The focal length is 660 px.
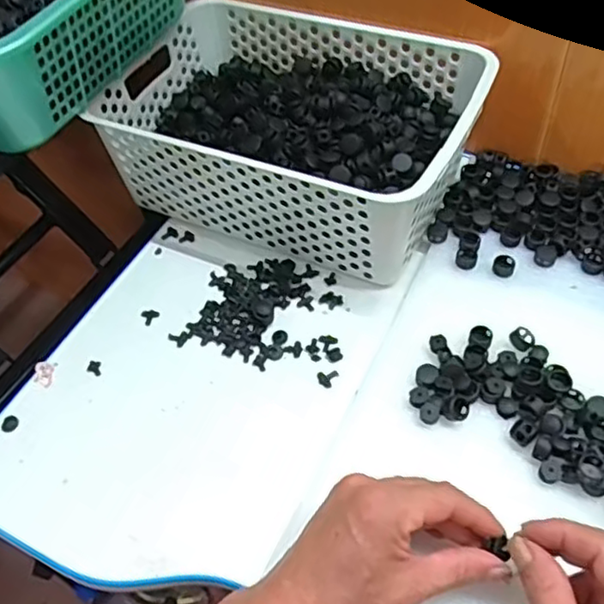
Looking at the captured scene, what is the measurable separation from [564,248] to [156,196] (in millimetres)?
353

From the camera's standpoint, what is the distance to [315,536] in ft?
1.197

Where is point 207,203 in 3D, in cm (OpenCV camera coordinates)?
(-8.2, -8.5, 57.0)

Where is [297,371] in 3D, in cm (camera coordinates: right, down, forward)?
(-0.4, 5.3, 50.5)

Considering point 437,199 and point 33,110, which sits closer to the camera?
point 33,110

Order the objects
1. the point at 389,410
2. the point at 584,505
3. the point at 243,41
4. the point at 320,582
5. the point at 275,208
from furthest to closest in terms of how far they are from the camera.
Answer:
the point at 243,41 > the point at 275,208 > the point at 389,410 > the point at 584,505 > the point at 320,582

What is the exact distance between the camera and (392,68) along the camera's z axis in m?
0.603

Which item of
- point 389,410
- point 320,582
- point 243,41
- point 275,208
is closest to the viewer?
point 320,582

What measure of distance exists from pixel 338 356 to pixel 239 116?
9.58 inches

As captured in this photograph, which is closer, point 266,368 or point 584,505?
point 584,505

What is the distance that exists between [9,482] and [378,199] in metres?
0.327

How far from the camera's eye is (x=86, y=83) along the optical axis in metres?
0.524

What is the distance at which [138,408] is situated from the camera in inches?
19.62

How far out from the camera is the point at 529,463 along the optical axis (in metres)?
0.433

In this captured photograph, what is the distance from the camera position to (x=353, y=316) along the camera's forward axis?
1.743ft

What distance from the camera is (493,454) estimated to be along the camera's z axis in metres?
0.441

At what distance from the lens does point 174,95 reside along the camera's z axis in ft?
2.146

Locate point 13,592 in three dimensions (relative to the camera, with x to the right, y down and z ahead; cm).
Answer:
(-44.3, 44.6, 102.0)

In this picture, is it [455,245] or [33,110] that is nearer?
[33,110]

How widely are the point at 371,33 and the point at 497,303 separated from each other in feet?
0.889

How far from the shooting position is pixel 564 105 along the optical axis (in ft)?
1.855

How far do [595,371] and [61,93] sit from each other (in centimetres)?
44.3

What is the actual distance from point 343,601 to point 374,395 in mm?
166
